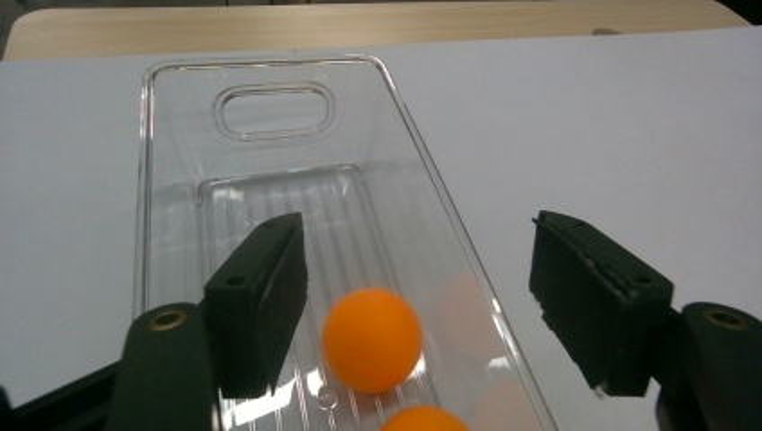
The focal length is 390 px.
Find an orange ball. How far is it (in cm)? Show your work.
Pixel: (371, 329)
Endpoints: (336, 375), (407, 304)
Size in the image = sqrt((407 - 336)**2 + (375 - 304)**2) = 100 px
Actual size ~ 3.8 cm
Distance from the camera = focal length * actual size / size in the image = 390 * 3.8 / 100 = 14.8 cm
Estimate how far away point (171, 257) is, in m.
0.189
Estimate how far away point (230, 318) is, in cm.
6.7
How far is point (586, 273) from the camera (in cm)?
7.6
